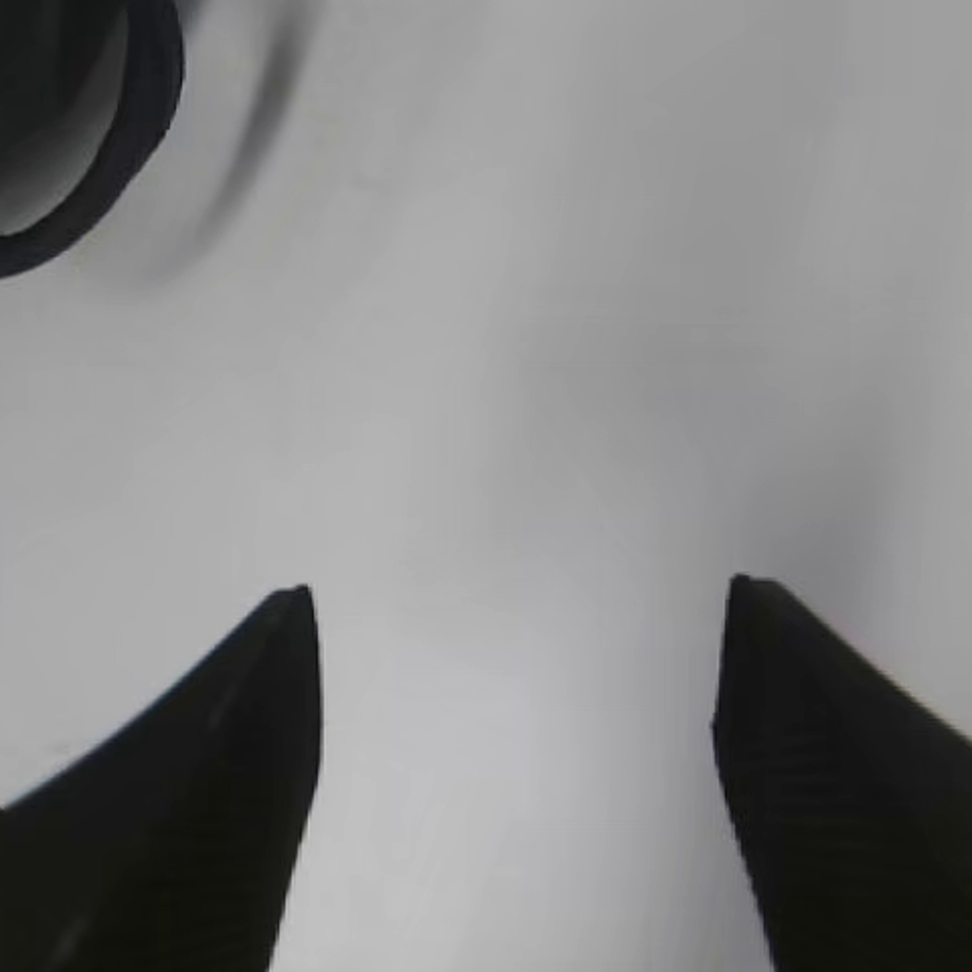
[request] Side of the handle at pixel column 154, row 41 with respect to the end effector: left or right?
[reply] Left
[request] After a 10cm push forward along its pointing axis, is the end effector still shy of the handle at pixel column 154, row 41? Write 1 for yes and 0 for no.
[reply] 1
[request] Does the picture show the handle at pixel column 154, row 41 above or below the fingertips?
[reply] Above
